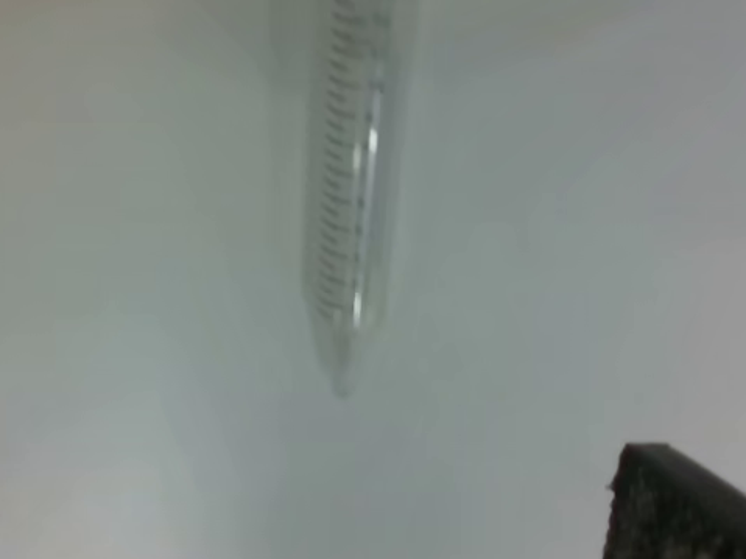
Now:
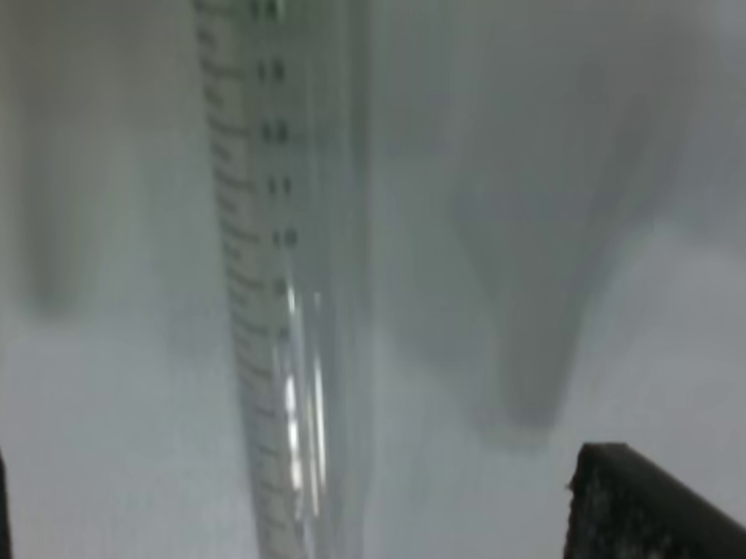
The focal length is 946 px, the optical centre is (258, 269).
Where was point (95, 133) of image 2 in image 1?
[246, 43]
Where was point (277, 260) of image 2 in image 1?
[348, 132]
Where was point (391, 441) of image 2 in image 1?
[404, 260]
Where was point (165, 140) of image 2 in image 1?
[289, 50]
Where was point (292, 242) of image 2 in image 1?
[358, 120]
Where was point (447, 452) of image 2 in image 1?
[438, 268]
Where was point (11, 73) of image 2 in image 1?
[201, 2]
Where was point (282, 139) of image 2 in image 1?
[363, 51]
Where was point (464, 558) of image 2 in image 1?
[442, 345]
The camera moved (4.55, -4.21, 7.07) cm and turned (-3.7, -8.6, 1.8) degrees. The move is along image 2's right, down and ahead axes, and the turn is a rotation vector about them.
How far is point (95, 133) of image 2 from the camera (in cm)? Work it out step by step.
Match in image 1: (246, 43)
Lens distortion: small
Without the rotation = (246, 43) rotated by (3.7, 8.6, -1.8) degrees = (382, -27)
Disparity in x = 382 − 95 = 287 px
Pixels from centre = 382 − 258 = 124 px
Depth = (focal length × move right − pixels from centre × move ahead) / disparity = (946 × 4.55 − 124 × 7.07) / 287 = (4304.3 − 876.68) / 287 = 3427.62 / 287 = 11.9 cm
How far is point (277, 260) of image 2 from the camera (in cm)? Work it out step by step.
Match in image 1: (348, 132)
Lens distortion: small
Without the rotation = (348, 132) rotated by (3.7, 8.6, -1.8) degrees = (491, 59)
Disparity in x = 491 − 277 = 214 px
Pixels from centre = 491 − 258 = 233 px
Depth = (focal length × move right − pixels from centre × move ahead) / disparity = (946 × 4.55 − 233 × 7.07) / 214 = (4304.3 − 1647.31) / 214 = 2656.99 / 214 = 12.4 cm
